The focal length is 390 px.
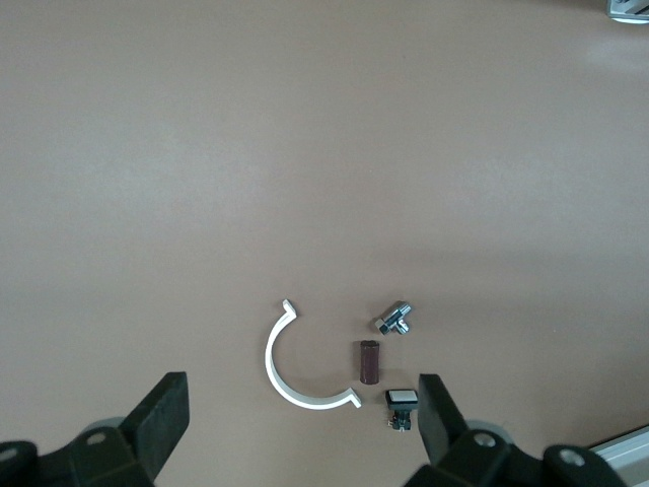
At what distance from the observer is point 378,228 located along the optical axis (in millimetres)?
599

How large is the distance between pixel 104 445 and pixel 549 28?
2.373 ft

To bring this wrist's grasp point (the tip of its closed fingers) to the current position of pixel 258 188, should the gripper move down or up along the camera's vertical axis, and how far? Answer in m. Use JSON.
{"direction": "up", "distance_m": 0.151}

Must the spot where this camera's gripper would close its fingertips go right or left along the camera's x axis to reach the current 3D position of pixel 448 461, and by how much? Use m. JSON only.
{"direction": "right", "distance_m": 0.042}

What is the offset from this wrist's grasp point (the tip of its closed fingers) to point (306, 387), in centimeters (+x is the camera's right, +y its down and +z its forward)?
(-2.3, 15.7, 45.4)

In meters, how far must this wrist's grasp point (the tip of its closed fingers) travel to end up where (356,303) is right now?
0.449

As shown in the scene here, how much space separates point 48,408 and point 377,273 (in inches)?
21.66

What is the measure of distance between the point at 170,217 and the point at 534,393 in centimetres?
64.1

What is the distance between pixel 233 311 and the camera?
0.601 meters

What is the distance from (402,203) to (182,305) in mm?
369

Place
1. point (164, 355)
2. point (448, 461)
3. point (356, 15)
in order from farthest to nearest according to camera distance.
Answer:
point (164, 355), point (356, 15), point (448, 461)

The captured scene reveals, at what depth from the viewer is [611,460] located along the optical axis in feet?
2.043

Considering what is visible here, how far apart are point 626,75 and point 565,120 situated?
0.113 metres

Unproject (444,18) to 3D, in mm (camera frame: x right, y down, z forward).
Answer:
(172, -337, 573)

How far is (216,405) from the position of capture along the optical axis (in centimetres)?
61.4

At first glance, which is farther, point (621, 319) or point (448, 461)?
point (621, 319)

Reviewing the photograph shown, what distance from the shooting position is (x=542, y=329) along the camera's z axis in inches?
24.71

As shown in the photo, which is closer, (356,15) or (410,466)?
(356,15)

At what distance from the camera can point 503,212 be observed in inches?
23.83

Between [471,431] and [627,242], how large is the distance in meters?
0.670

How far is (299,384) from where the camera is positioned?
617 millimetres

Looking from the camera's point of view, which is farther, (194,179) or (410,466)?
(410,466)

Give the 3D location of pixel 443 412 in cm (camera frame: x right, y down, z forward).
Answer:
(3.6, 5.1, 12.2)

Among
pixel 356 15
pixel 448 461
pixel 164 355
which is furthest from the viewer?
pixel 164 355

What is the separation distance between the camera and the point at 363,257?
60.2cm

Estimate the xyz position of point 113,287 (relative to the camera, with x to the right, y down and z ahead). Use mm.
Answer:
(-323, 60, 589)

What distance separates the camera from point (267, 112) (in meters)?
0.574
